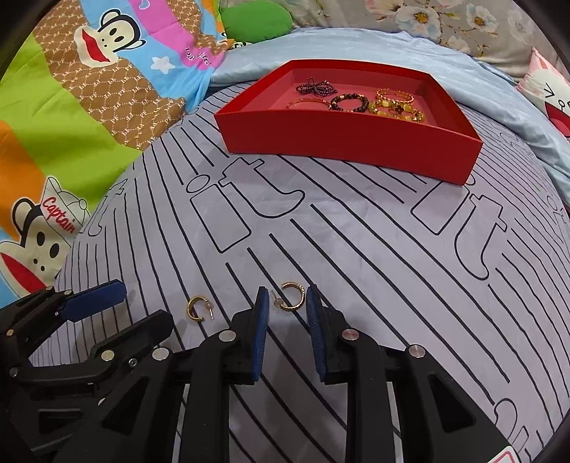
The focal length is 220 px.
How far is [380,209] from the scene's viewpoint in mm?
150

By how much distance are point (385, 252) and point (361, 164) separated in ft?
0.29

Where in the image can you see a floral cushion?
(445, 25)

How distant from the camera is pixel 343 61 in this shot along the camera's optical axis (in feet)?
0.86

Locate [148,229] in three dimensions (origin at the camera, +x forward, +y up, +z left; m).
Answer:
(0.180, 0.010, 0.130)

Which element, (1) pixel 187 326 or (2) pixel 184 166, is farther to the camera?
(2) pixel 184 166

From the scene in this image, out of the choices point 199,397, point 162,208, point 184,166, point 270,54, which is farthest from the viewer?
point 270,54

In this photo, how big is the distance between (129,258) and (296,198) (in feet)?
0.53

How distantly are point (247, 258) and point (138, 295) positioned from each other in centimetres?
9.8

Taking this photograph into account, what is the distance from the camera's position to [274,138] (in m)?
0.18

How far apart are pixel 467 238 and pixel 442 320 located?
0.07 m

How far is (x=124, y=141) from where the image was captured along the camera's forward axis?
29.7 cm

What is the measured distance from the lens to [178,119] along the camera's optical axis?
0.35m

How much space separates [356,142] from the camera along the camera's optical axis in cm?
16.1

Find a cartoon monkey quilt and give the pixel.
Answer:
[71,106]

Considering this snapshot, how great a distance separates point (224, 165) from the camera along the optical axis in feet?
0.69

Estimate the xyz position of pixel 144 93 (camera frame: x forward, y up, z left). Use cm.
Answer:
(30.7, 30.0, 29.0)

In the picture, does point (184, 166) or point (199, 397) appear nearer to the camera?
point (199, 397)

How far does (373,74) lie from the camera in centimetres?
26.5
